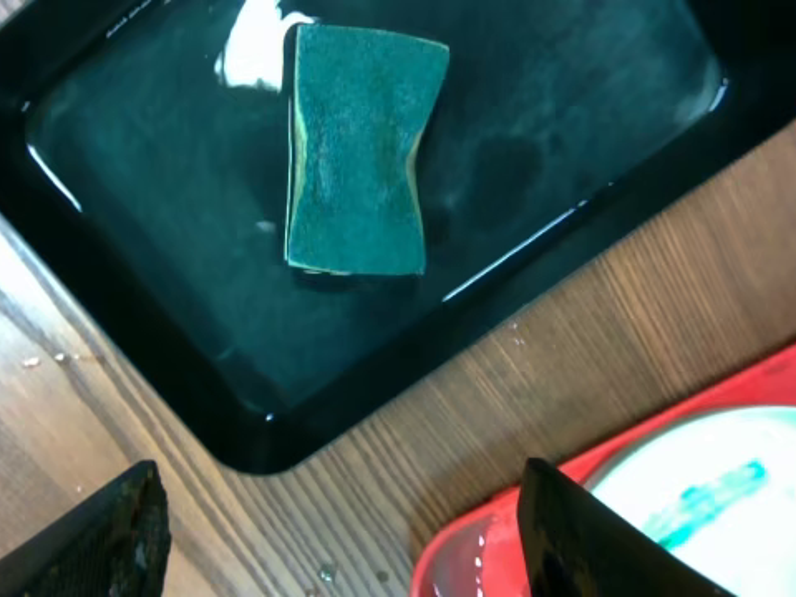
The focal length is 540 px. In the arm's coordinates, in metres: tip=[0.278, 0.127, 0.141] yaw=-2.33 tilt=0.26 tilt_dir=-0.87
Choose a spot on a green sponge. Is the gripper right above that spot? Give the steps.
Green sponge: pixel (370, 72)
Spot straight below the gripper: (333, 309)
Error right in the image ≈ 0.012 m
Error up in the image ≈ 0.093 m
Image right, in the arm's axes = (cos(yaw), sin(yaw)) = (cos(-2.33), sin(-2.33)) = (-0.688, -0.725)
Image up, in the arm's axes = (-sin(yaw), cos(yaw)) = (0.725, -0.688)
Move = error right × image right + error up × image up = 0.012 × (-0.688, -0.725) + 0.093 × (0.725, -0.688) = (0.059, -0.073) m
Goal = tip + move = (0.278, 0.127) + (0.059, -0.073) = (0.337, 0.054) m
Distance to move = √(0.059² + (-0.073)²) = 0.094 m
Lined up (within 0.02 m)? 0.094 ≥ 0.02, so no
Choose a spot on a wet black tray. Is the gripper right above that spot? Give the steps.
Wet black tray: pixel (611, 97)
Spot straight below the gripper: (333, 309)
Error right in the image ≈ 0.116 m
Error up in the image ≈ 0.092 m
Image right, in the arm's axes = (cos(yaw), sin(yaw)) = (cos(-2.33), sin(-2.33)) = (-0.688, -0.725)
Image up, in the arm's axes = (-sin(yaw), cos(yaw)) = (0.725, -0.688)
Move = error right × image right + error up × image up = 0.116 × (-0.688, -0.725) + 0.092 × (0.725, -0.688) = (-0.013, -0.147) m
Goal = tip + move = (0.278, 0.127) + (-0.013, -0.147) = (0.265, -0.020) m
Distance to move = √((-0.013)² + (-0.147)²) = 0.148 m
Lined up (within 0.02 m)? 0.148 ≥ 0.02, so no
